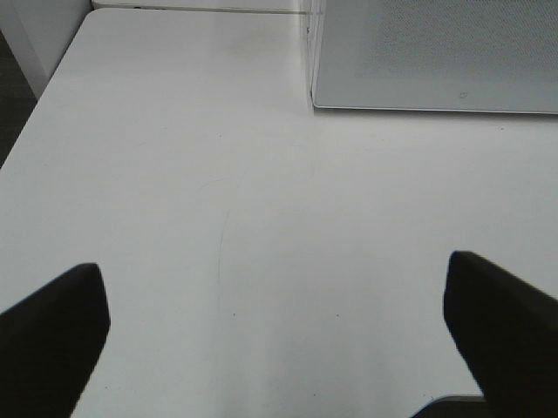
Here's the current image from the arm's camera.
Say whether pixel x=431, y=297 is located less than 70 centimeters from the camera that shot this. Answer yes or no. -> Yes.
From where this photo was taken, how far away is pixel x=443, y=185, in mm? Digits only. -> 464
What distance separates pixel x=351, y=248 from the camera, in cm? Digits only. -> 41.2
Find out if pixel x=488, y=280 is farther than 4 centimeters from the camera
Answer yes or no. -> Yes.
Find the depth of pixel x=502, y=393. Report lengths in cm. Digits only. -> 9.7
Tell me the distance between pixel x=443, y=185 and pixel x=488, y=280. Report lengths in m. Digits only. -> 0.387
